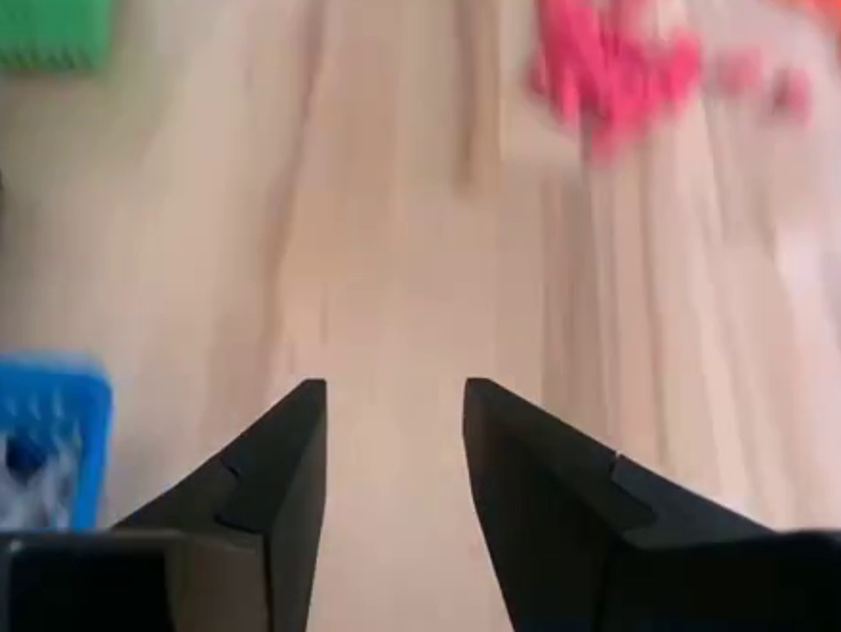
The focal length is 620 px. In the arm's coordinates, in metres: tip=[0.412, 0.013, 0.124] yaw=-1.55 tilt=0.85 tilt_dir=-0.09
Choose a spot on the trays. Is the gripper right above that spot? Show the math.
Trays: at (23, 401)
Spot straight below the gripper: (328, 508)
Error right in the image ~ -0.096 m
Error up in the image ~ 0.022 m
Image right, in the arm's axes = (cos(yaw), sin(yaw)) = (cos(-1.55), sin(-1.55)) = (0.021, -1.000)
Image up, in the arm's axes = (-sin(yaw), cos(yaw)) = (1.000, 0.021)
Move = error right * image right + error up * image up = -0.096 * (0.021, -1.000) + 0.022 * (1.000, 0.021) = (0.020, 0.096) m
Goal = tip + move = (0.412, 0.013) + (0.020, 0.096) = (0.432, 0.109) m
Distance to move = sqrt(0.020**2 + 0.096**2) = 0.098 m
Lined up (within 0.02 m)? 0.098 >= 0.02, so no
